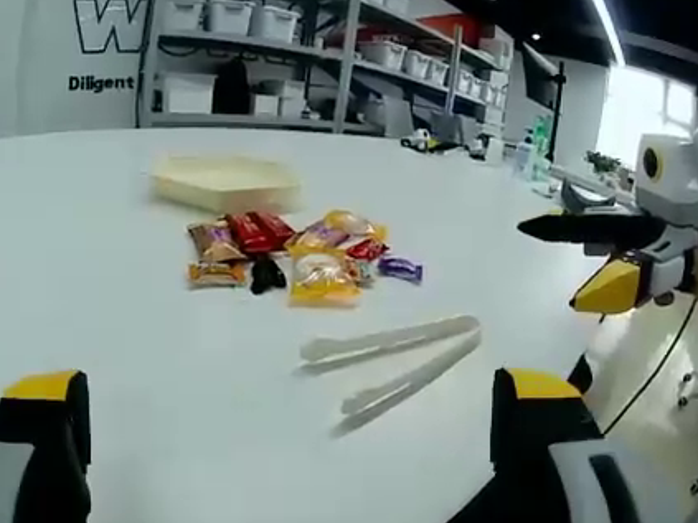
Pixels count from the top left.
the white round table located at 4,256 z-depth: 196 mm.
farther of point 99,302 and point 441,254: Point 441,254.
the white round table located at 4,256 → point 423,132 length: 1409 mm.
point 307,117 camera depth: 2605 mm.
point 441,96–point 441,254 distance: 3717 mm.
